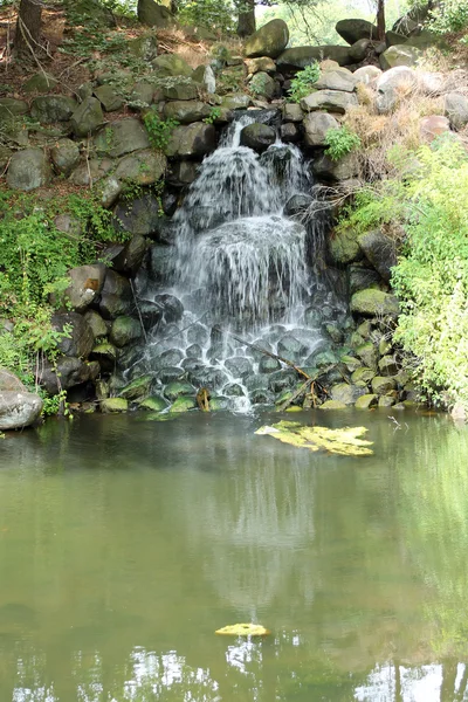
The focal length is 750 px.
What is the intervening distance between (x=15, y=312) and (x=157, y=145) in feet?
16.1

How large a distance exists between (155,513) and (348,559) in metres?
1.87

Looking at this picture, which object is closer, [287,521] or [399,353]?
[287,521]

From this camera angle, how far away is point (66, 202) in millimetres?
13227

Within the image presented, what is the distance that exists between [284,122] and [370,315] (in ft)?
16.4

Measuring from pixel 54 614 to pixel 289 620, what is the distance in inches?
56.1

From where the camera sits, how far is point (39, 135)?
14.6 meters

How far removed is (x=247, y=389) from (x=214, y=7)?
13.3 metres

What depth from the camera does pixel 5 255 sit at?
465 inches

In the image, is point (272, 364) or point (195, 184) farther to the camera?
point (195, 184)

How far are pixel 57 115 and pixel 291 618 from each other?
1288 centimetres

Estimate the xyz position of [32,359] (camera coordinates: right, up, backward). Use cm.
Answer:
(-298, -13, -1108)

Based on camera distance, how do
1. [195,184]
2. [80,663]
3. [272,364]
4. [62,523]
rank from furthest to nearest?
[195,184] > [272,364] > [62,523] > [80,663]

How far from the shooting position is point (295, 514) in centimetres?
650

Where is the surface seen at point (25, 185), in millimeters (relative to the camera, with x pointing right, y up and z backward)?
(-3790, 3004, -13609)

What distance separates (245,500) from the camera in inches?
271

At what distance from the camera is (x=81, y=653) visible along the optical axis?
161 inches

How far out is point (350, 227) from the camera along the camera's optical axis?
13.3 m

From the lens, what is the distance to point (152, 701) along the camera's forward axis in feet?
12.0

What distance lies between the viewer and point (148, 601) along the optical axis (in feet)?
15.4

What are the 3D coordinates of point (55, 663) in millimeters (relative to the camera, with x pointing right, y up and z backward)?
(-946, -1659, -3975)

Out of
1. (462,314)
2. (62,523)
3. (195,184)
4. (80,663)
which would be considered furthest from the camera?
(195,184)
